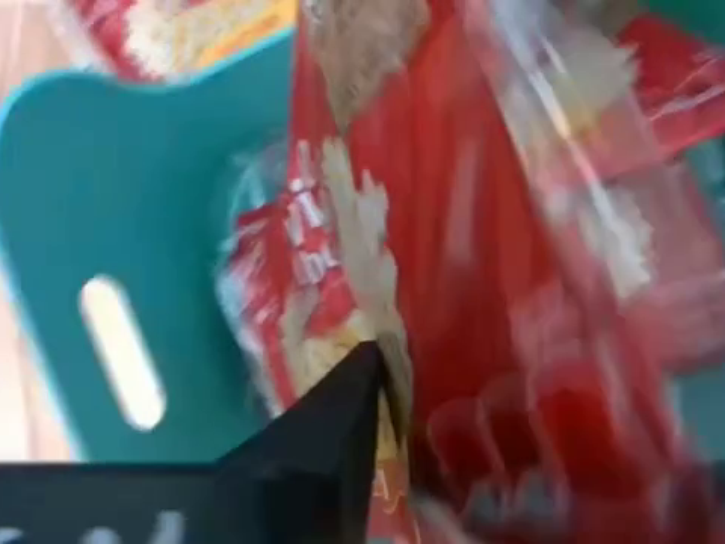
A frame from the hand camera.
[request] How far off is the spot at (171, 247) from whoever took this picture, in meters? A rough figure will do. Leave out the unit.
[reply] 0.23
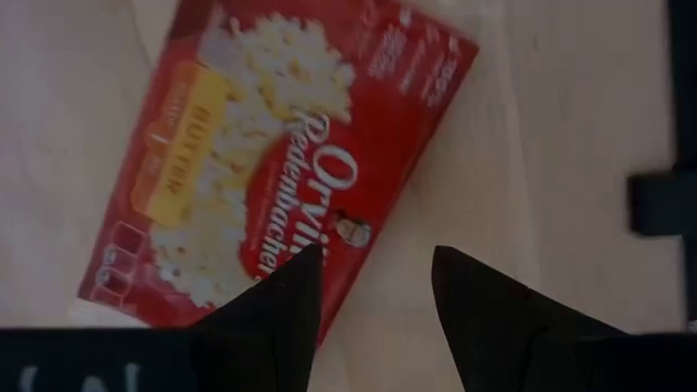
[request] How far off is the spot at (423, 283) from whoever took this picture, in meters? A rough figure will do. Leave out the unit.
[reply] 0.15
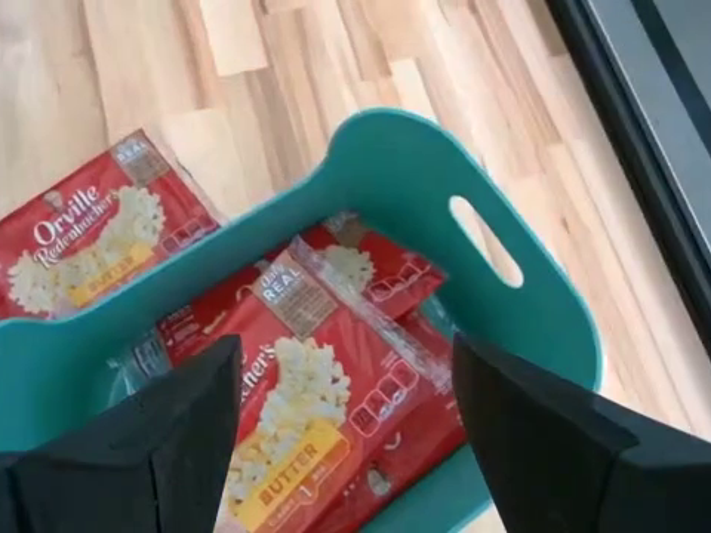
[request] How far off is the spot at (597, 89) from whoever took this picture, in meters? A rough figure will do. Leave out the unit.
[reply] 0.41
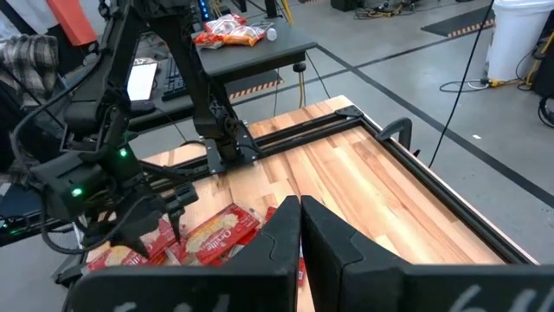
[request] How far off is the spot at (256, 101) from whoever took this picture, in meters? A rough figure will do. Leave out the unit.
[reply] 2.81
